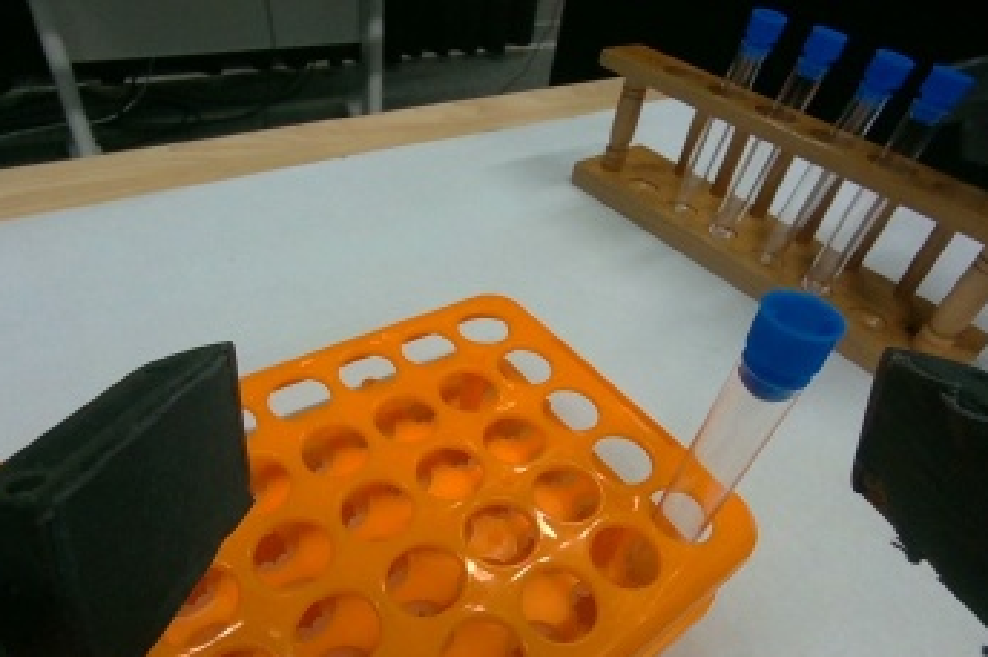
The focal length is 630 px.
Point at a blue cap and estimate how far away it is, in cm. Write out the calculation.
Pixel: (797, 328)
Edge pixels: (761, 398), (813, 295)
Size in the image = sqrt((813 - 761)**2 + (398 - 295)**2) = 115 px
True size ~ 2.3 cm
Depth = focal length * true size / size in the image = 630 * 2.3 / 115 = 12.6 cm
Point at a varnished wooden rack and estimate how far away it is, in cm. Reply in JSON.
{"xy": [627, 176], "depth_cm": 39.6}
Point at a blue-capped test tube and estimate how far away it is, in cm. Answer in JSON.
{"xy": [946, 87], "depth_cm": 25.8}
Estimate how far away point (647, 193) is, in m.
0.38
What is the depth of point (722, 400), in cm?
14.0
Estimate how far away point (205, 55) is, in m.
1.92
